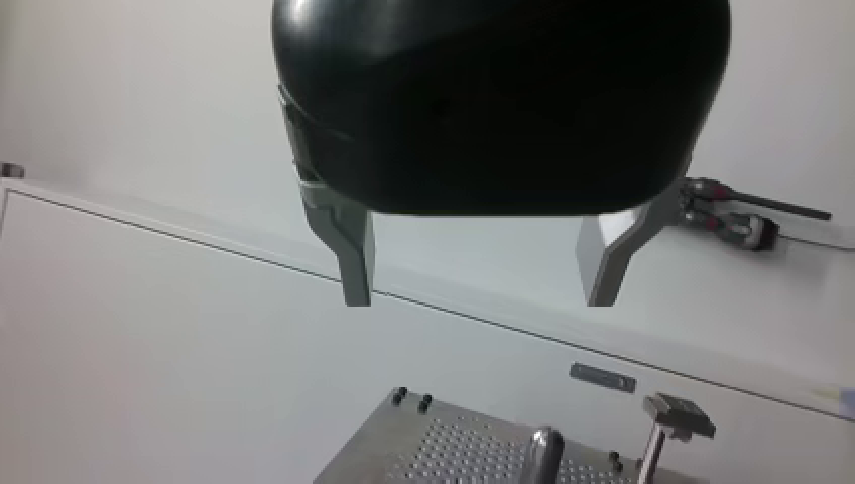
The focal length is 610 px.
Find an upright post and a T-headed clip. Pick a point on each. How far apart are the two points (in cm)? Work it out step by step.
Upright post: at (545, 454), depth ≈ 20.7 cm
T-headed clip: at (678, 418), depth ≈ 46.4 cm
Difference across the image ≈ 15.6 cm
Depth difference = 46.4 − 20.7 = 25.7 cm
Straight-line distance = √(difference across the image² + depth difference²) = √(15.6² + 25.7²) = 30.1 cm
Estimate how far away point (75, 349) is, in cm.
130.0
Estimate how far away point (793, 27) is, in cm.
130.0
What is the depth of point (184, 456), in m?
1.275
